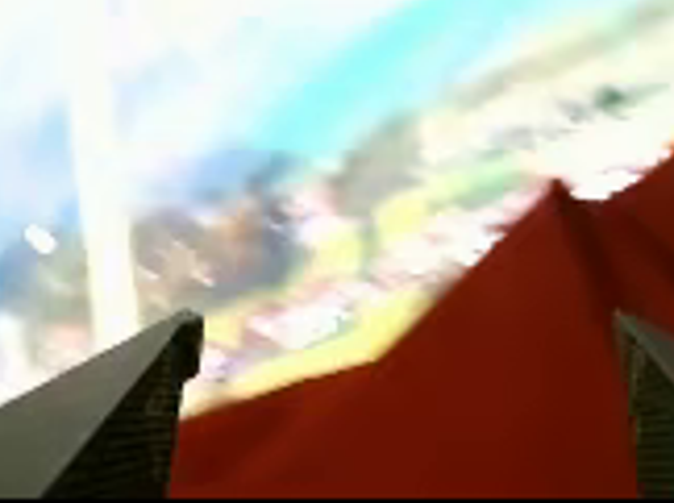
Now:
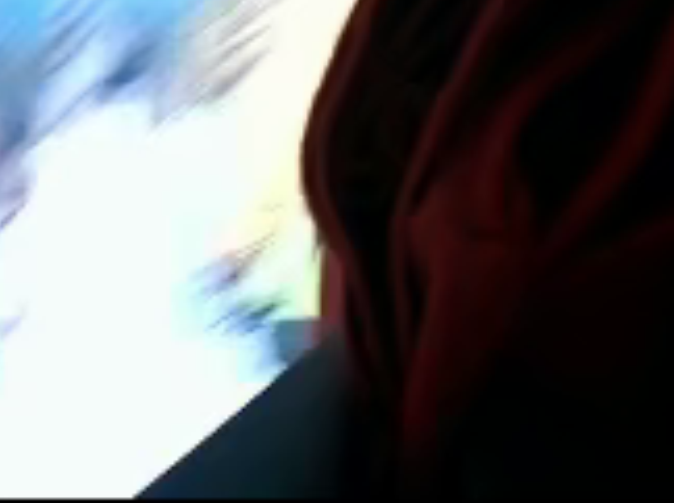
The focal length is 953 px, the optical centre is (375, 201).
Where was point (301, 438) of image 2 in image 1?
on the gripper
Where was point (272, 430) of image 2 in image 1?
on the gripper
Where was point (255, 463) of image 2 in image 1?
on the gripper
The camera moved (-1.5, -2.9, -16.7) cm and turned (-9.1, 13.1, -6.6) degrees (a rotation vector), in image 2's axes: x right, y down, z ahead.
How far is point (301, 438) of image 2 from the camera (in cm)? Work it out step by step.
Same point in image 1: it moves with the camera, so can't triangulate
Depth by eye ≈ 12.2 cm
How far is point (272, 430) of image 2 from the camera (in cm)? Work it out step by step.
Same point in image 1: it moves with the camera, so can't triangulate
Depth by eye ≈ 12.5 cm
